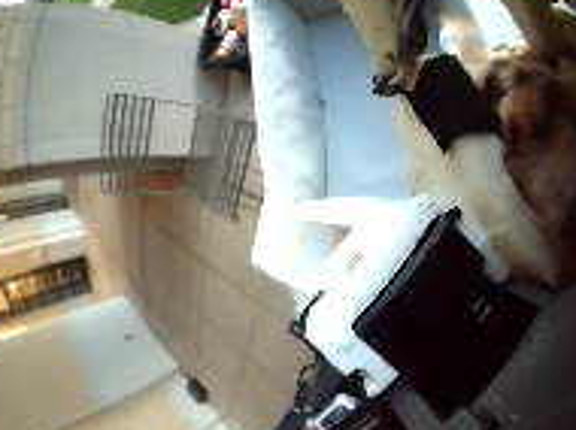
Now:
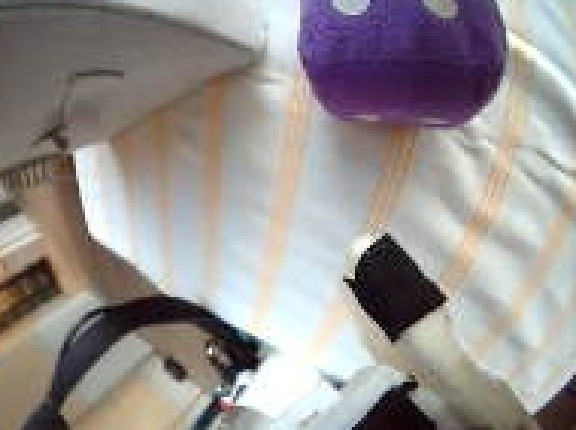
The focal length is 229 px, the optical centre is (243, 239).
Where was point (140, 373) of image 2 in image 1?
[161, 388]
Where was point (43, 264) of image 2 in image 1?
[81, 261]
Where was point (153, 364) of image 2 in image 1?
[175, 381]
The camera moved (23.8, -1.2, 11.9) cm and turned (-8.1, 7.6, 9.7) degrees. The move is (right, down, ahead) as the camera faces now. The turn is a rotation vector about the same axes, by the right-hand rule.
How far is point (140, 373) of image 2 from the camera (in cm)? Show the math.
In image 1: (161, 388)
Lens distortion: too large to triangulate
Estimated depth ≈ 267.1 cm
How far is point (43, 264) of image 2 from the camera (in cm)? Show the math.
In image 1: (81, 261)
Lens distortion: too large to triangulate
Estimated depth ≈ 448.6 cm
